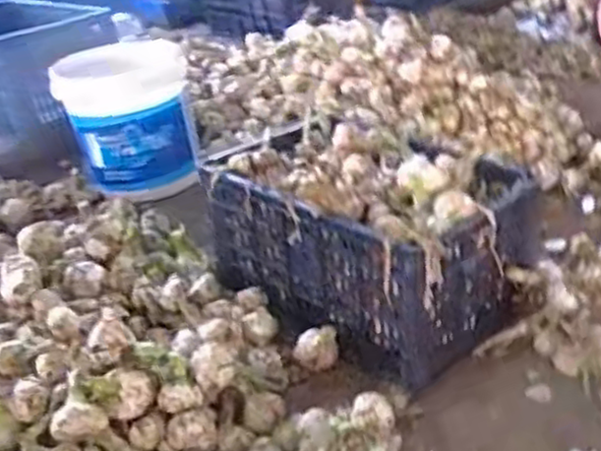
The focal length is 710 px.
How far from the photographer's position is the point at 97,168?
158.2 cm

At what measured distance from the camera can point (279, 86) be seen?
1.730m

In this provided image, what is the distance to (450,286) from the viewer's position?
962 mm

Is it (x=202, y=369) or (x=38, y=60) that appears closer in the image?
(x=202, y=369)

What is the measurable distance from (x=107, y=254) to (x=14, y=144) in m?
0.700

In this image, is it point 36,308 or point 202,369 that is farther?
point 36,308

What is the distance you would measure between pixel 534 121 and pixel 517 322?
72.2 cm

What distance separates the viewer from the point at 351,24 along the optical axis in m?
1.772

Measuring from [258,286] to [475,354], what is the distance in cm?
35.8

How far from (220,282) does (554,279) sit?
520 millimetres

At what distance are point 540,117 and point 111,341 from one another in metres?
1.133

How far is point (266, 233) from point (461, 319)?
1.130ft

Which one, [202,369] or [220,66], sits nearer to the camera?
[202,369]

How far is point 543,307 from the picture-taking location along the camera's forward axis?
3.361ft

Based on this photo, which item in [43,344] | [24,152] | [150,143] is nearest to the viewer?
[43,344]

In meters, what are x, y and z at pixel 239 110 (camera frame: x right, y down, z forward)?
(-0.135, -0.265, 1.791)

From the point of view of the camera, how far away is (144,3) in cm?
259.2

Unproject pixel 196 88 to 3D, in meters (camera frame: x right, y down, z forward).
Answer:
(-0.248, -0.333, 1.901)

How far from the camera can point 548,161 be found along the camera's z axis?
1504 millimetres

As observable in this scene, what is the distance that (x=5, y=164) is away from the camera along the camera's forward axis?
5.894ft

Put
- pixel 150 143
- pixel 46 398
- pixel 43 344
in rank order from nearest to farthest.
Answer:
pixel 46 398
pixel 43 344
pixel 150 143

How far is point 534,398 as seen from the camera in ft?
3.091

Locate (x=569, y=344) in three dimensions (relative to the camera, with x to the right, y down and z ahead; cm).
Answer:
(38.4, 16.8, 96.4)
